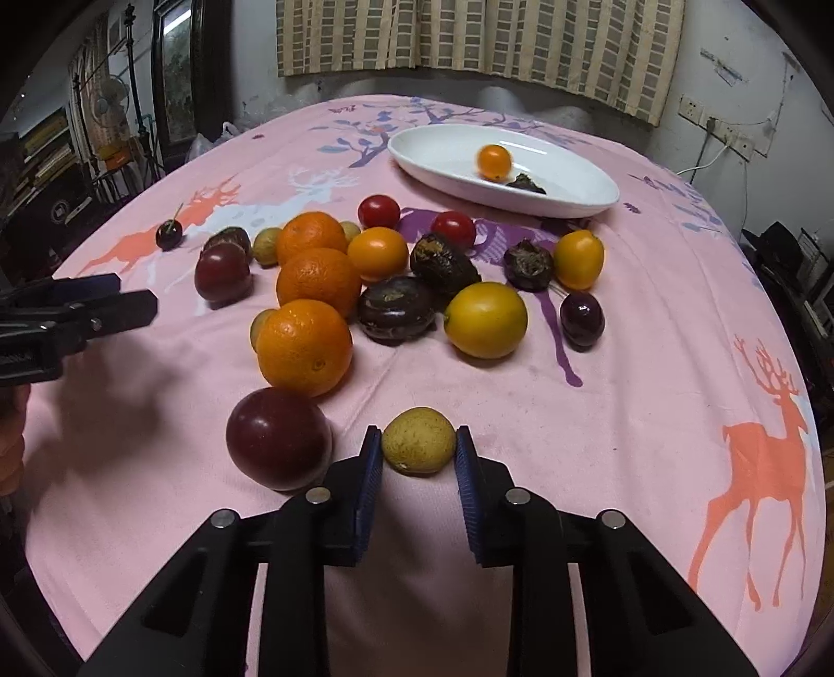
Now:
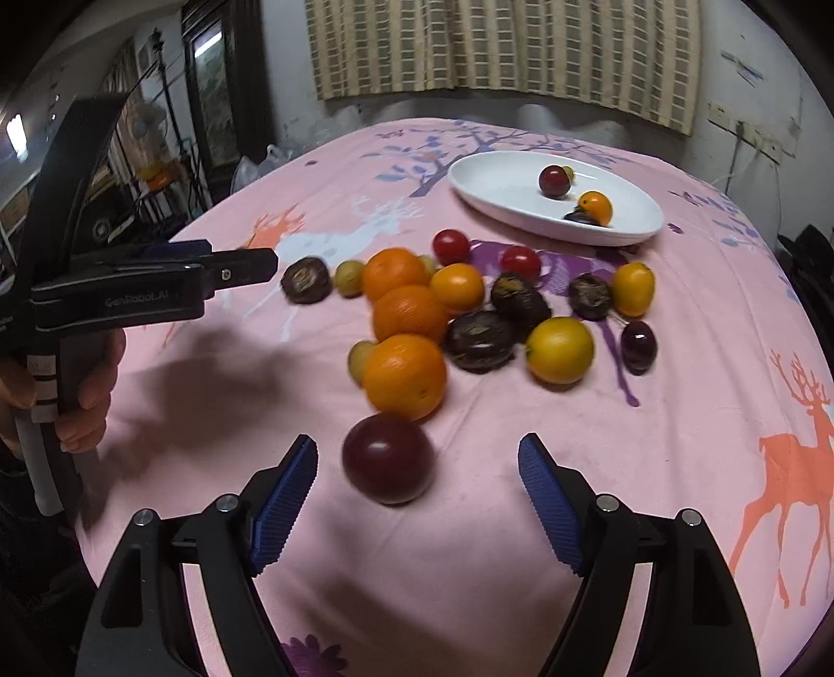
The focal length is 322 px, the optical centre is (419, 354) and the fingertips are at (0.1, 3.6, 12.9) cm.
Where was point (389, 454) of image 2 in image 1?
[271, 432]
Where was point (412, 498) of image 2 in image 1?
[303, 485]
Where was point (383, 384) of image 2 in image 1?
[273, 353]
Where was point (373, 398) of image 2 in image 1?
[264, 369]
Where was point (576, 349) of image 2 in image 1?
[503, 317]
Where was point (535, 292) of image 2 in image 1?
[462, 258]
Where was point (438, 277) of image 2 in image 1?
[355, 241]
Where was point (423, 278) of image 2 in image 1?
[341, 244]
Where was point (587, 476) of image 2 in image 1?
[516, 465]
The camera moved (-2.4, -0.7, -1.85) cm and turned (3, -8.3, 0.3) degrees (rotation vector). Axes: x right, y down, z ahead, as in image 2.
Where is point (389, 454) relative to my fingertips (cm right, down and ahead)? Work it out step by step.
Same point in image 1: (271, 432)
Lens distortion: too large to triangulate
Depth by eye ≈ 12.0 cm
Right of the camera = (x - centre x) * depth / focal length = (389 - 419) * 12.0 / 322 = -1.1 cm
Down from the camera = (y - centre y) * depth / focal length = (454 - 354) * 12.0 / 322 = 3.7 cm
Offset = (right, down, depth) - fingertips = (-1.1, 3.7, 12.0) - (0.1, 3.6, 12.9) = (-1.2, 0.1, -0.9) cm
If I closed now, would that point be between the fingertips? yes
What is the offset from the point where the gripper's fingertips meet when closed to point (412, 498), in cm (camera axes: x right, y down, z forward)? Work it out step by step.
Same point in image 1: (303, 485)
Lens distortion: too large to triangulate
Depth by eye ≈ 12.9 cm
Right of the camera ≈ -0.3 cm
Down from the camera ≈ 6.2 cm
Offset = (right, down, depth) - fingertips = (-0.3, 6.2, 12.9) - (0.1, 3.6, 12.9) = (-0.4, 2.6, 0.0) cm
If I closed now, would that point be between the fingertips? no
